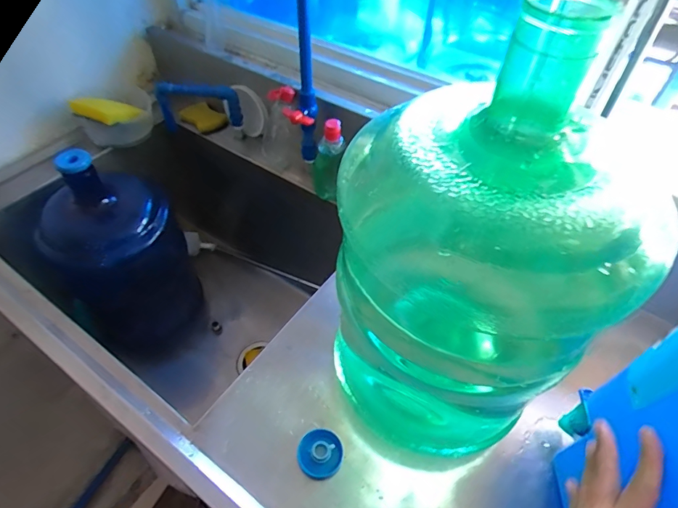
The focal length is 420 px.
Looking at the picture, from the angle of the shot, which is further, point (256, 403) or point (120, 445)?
point (120, 445)

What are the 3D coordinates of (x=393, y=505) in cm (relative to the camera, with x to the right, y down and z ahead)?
(6.4, 29.9, 49.5)

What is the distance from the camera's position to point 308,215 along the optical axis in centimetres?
128.5

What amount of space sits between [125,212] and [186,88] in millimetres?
283

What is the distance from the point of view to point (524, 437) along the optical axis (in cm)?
54.8

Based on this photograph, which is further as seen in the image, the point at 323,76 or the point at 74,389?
the point at 74,389

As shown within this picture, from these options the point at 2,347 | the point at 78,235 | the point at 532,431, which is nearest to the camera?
the point at 532,431

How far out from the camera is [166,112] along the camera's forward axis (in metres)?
0.89

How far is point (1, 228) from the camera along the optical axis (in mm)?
709

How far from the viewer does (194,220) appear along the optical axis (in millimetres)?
1154

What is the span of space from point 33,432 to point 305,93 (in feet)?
3.80

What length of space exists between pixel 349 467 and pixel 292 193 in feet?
2.70

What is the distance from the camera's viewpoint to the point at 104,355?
0.61 metres

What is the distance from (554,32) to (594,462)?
1.159 feet

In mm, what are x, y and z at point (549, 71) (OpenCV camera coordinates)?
(133, -115, 268)

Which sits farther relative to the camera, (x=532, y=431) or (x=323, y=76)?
(x=323, y=76)

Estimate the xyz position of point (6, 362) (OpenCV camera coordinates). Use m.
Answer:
(-0.753, 0.246, 0.944)

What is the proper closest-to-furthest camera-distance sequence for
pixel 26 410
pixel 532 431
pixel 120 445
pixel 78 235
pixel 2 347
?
pixel 532 431 < pixel 78 235 < pixel 2 347 < pixel 26 410 < pixel 120 445

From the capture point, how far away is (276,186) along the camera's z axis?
117.1 centimetres

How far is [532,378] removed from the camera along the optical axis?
0.35m

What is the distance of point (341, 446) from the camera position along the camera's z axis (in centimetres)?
52.8

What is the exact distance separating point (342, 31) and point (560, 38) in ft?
2.88

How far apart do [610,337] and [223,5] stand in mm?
981
